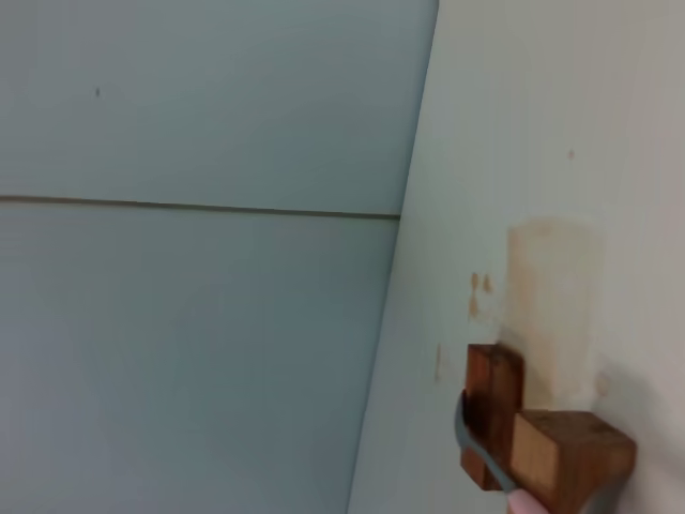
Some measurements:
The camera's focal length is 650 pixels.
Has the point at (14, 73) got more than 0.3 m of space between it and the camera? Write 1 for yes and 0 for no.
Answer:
1
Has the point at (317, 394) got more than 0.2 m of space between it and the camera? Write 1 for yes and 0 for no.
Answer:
1
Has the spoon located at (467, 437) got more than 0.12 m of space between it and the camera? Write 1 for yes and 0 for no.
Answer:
1
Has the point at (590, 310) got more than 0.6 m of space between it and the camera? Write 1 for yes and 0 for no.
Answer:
0
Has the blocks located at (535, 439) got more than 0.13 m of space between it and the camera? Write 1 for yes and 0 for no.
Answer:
1
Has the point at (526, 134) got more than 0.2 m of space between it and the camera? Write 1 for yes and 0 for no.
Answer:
1
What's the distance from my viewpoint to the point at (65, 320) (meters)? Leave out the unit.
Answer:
0.502
